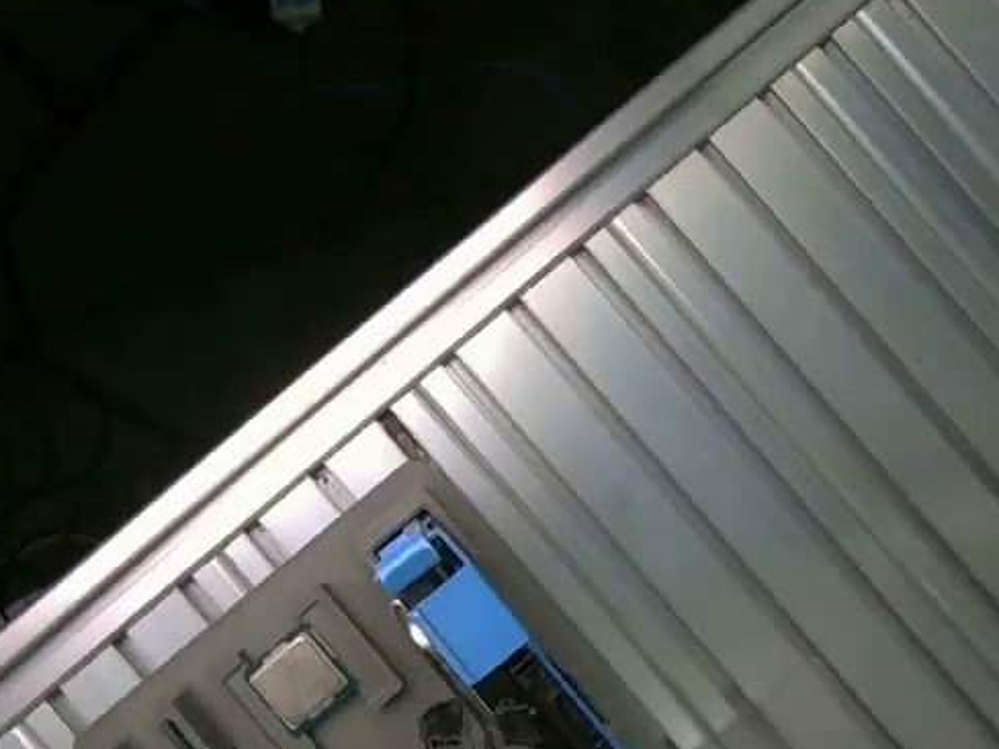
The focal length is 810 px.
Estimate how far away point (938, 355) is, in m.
0.378
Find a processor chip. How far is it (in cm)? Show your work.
Pixel: (297, 680)
Endpoints: (275, 651), (325, 711)
Apparent span = √((325 - 275)² + (711 - 651)²) = 78 px
Actual span ≈ 3.4 cm
Depth = focal length × actual span / apparent span = 810 × 3.4 / 78 = 35.3 cm
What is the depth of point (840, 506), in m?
0.375
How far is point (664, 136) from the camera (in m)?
0.379
